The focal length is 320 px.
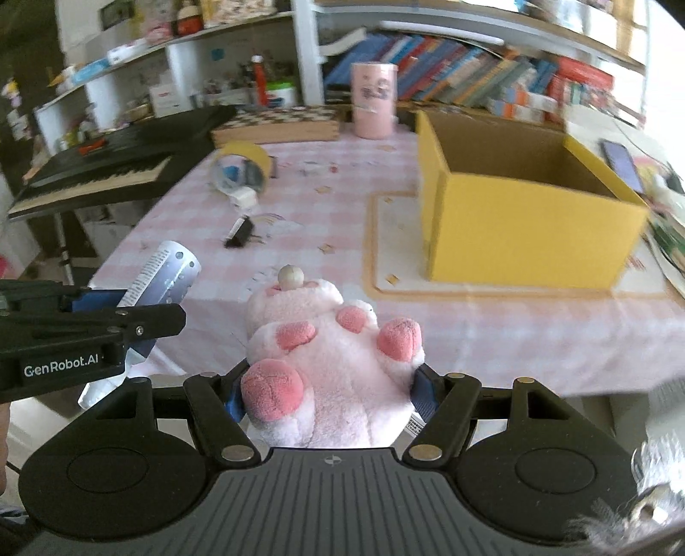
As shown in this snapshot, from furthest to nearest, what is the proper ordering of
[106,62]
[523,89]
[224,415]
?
[106,62] > [523,89] > [224,415]

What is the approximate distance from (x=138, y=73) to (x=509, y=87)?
1.294m

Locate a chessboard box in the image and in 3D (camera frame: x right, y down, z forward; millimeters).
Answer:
(278, 124), at (-108, -335, 607)

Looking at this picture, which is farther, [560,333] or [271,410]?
[560,333]

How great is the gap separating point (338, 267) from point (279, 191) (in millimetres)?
200

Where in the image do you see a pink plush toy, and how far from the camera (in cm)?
[330,359], 11.0 cm

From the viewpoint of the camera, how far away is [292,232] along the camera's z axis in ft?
1.269

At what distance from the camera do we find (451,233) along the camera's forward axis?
265 millimetres

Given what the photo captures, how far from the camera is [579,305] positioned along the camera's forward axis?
266mm

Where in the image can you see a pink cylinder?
(373, 101)

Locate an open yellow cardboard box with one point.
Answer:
[522, 214]

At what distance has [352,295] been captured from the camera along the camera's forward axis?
30.5cm

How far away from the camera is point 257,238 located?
38.4 centimetres

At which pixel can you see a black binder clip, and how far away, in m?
(240, 233), 0.370 m

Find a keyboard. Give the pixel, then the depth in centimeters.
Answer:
(107, 171), 65.8 centimeters

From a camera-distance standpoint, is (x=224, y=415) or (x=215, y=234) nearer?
(x=224, y=415)

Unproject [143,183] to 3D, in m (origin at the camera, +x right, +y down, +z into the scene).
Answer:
(-0.390, -0.210, 0.562)

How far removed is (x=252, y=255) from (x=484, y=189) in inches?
10.00

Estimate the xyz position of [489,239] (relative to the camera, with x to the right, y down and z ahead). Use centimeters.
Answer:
(14.2, -4.0, 26.0)

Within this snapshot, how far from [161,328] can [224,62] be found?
43.10 inches

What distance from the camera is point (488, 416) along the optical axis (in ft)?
0.254

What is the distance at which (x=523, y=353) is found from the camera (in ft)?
0.968

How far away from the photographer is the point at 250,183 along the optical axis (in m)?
0.475
